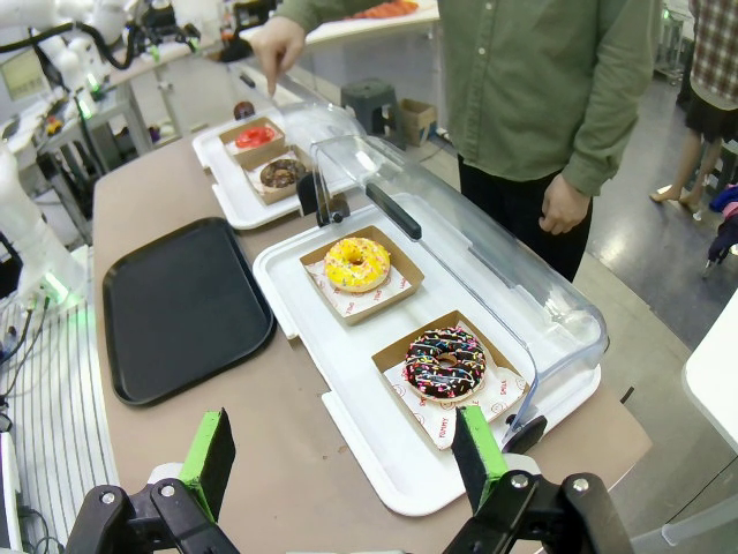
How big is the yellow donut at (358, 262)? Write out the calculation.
Physical span ≈ 9.2 cm
Edges: (325, 264), (390, 264)
Span in the image = 390 - 325 = 65 px
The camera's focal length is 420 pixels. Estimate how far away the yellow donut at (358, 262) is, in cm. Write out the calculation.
Distance from the camera = focal length · physical span / span in the image = 420 · 9.2 / 65 = 59.4 cm
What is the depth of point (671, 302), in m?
1.51
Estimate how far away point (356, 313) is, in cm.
53.9
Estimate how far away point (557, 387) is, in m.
0.38
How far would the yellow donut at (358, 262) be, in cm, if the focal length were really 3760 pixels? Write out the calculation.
Distance from the camera = focal length · physical span / span in the image = 3760 · 9.2 / 65 = 532.2 cm
